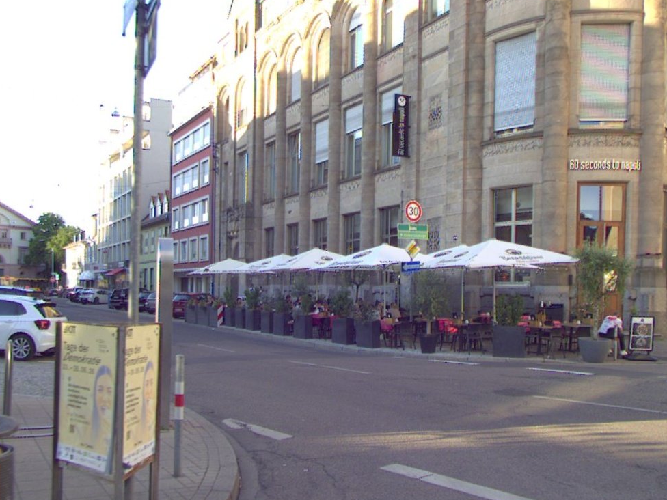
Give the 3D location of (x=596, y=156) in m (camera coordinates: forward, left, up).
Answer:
(24.84, -9.13, 3.10)

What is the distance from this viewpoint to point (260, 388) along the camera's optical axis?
35.7 ft

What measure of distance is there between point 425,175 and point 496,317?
36.6 ft

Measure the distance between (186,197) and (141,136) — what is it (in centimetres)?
5603

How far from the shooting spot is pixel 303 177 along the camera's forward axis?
129ft

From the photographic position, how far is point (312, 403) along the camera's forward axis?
9440 mm

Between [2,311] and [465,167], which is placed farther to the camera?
[465,167]

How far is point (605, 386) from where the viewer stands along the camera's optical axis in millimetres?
10873

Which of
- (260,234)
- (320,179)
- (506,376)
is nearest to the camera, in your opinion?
(506,376)

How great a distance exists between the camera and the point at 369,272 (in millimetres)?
29310

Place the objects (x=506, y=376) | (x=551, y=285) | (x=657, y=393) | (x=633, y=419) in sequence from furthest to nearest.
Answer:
(x=551, y=285)
(x=506, y=376)
(x=657, y=393)
(x=633, y=419)

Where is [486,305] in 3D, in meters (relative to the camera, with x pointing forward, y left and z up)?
(26.51, -5.82, -2.07)

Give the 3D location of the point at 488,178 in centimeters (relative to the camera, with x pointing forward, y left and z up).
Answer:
(2685, -588, 262)

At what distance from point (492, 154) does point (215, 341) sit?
513 inches

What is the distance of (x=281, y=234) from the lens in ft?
138

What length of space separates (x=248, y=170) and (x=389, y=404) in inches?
1499

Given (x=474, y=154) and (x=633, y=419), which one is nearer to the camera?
(x=633, y=419)

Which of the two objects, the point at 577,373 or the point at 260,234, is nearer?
the point at 577,373

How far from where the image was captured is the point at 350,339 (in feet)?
69.1

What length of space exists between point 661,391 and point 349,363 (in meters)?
6.09

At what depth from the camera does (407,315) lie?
22.5m

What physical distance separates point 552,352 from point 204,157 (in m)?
41.2

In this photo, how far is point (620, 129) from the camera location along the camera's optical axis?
24909mm
